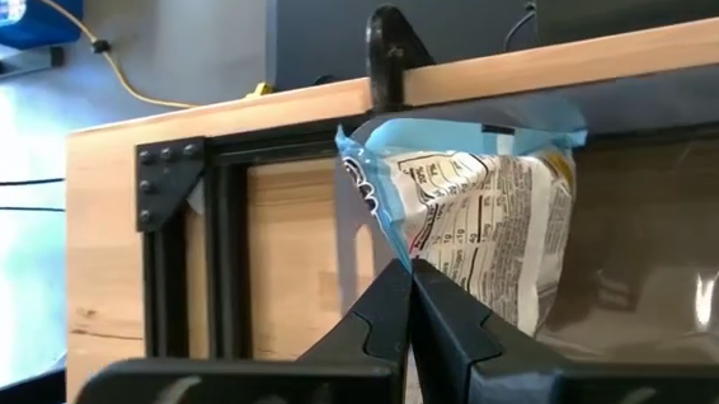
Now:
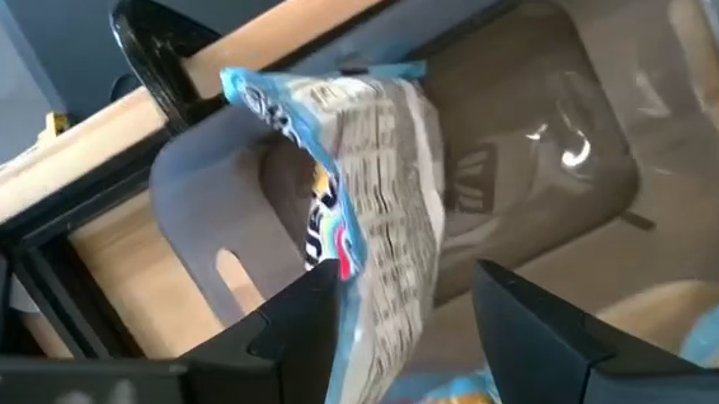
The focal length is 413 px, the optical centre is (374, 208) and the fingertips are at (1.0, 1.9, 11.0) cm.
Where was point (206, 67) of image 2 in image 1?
[417, 81]
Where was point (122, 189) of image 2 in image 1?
[308, 150]
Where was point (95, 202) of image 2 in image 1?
[284, 150]
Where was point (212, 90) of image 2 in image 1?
[417, 100]
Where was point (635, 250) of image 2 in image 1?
out of view
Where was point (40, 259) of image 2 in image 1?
[224, 174]
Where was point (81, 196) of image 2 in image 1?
[277, 141]
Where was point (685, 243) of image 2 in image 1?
out of view
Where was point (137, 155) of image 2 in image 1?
[332, 128]
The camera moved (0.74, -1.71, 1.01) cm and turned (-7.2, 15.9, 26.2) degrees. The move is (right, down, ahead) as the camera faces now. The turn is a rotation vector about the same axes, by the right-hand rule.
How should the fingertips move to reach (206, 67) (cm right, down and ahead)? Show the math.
Match in image 1: (417, 81)
Lens distortion: small
With the camera's turn undone = (417, 81) rotated by (7.2, -15.9, -26.2) degrees = (226, 39)
Parallax in y = 39 - 67 = -28 px
Pixels from centre = 39 - 208 = -169 px
Depth = (focal length × move down - pixels from centre × move ahead) / parallax = (413 × (-1.71) - (-169) × 1.01) / (-28) = (-706.23 - (-170.69)) / (-28) = -535.54 / (-28) = 19.1 cm
Right of the camera = (x - centre x) × depth / focal length = (206 - 374) × 19.1 / 413 = -7.8 cm
Down from the camera = (y - centre y) × depth / focal length = (67 - 208) × 19.1 / 413 = -6.5 cm
From the fingertips = (right, down, depth) - fingertips = (-7.8, -6.5, 19.1) - (1.0, 1.9, 11.0) = (-8.8, -8.4, 8.1) cm
Would closing now pinch that exact spot? no
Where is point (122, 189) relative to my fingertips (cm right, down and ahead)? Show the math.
Match in image 1: (308, 150)
Lens distortion: small
With the camera's turn undone = (308, 150) rotated by (7.2, -15.9, -26.2) degrees = (148, 157)
Parallax in y = 157 - 189 = -32 px
Pixels from centre = 157 - 208 = -51 px
Depth = (focal length × move down - pixels from centre × move ahead) / parallax = (413 × (-1.71) - (-51) × 1.01) / (-32) = (-706.23 - (-51.51)) / (-32) = -654.72 / (-32) = 20.5 cm
Right of the camera ≈ -12.7 cm
Down from the camera ≈ -0.9 cm
From the fingertips = (right, down, depth) - fingertips = (-12.7, -0.9, 20.5) - (1.0, 1.9, 11.0) = (-13.7, -2.8, 9.5) cm
Would closing now pinch that exact spot? no
